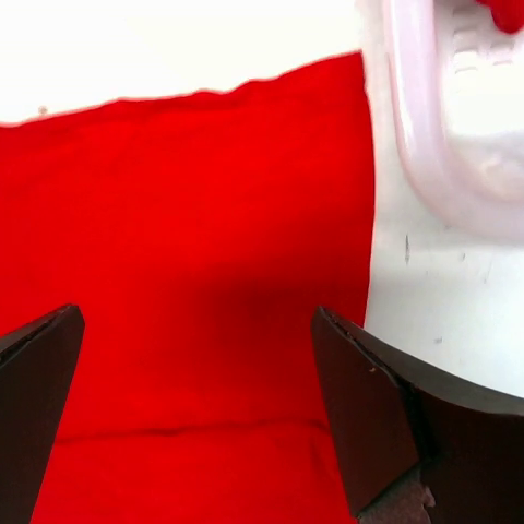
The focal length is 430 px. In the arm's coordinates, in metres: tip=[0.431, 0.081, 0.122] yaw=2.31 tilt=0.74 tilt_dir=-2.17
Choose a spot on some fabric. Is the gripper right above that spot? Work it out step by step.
Fabric: pixel (198, 218)
Where the gripper would land: (242, 266)
Error right in the picture ≈ -0.027 m
Error up in the picture ≈ 0.028 m
Picture right, in the arm's axes = (cos(yaw), sin(yaw)) = (cos(2.31), sin(2.31)) = (-0.674, 0.739)
Picture up, in the arm's axes = (-sin(yaw), cos(yaw)) = (-0.739, -0.674)
Move = error right * picture right + error up * picture up = -0.027 * (-0.674, 0.739) + 0.028 * (-0.739, -0.674) = (-0.002, -0.039) m
New position = tip + move = (0.431, 0.081) + (-0.002, -0.039) = (0.429, 0.042) m
Length of the move = sqrt((-0.002)^2 + (-0.039)^2) = 0.039 m
Lined up (within 0.02 m)? 0.039 >= 0.02, so no
